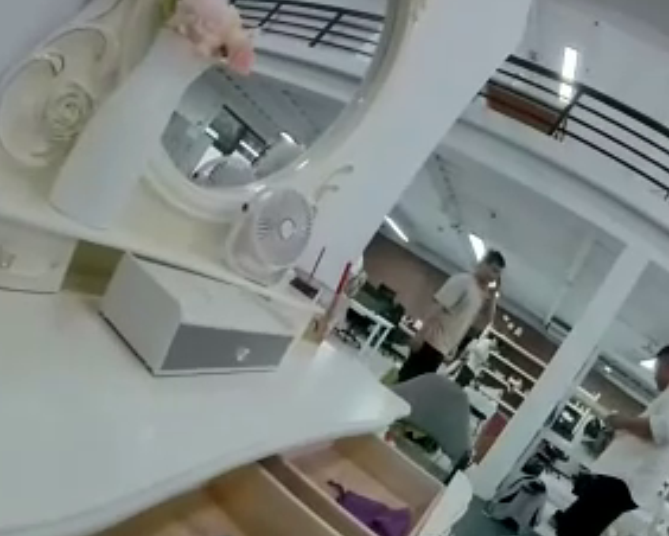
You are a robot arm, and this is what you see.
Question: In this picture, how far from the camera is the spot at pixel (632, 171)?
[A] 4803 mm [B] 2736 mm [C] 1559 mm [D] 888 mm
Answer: [B] 2736 mm

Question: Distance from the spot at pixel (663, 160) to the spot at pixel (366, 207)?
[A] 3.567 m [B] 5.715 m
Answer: [A] 3.567 m

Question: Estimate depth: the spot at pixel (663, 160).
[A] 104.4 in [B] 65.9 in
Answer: [A] 104.4 in

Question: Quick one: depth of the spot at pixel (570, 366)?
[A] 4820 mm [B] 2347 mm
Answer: [B] 2347 mm

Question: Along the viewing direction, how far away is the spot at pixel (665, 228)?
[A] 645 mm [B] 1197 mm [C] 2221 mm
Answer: [C] 2221 mm

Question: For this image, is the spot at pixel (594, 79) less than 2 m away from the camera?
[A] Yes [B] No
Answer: [B] No

